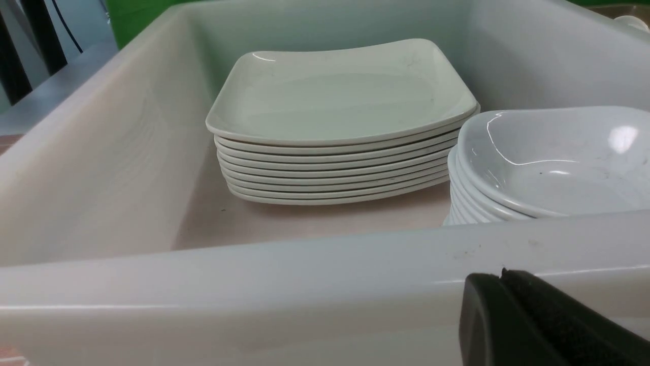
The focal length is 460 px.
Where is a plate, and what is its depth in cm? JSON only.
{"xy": [382, 92], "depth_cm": 47.2}
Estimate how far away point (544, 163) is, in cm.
28.2
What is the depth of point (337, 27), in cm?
56.5
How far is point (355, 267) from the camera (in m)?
0.15
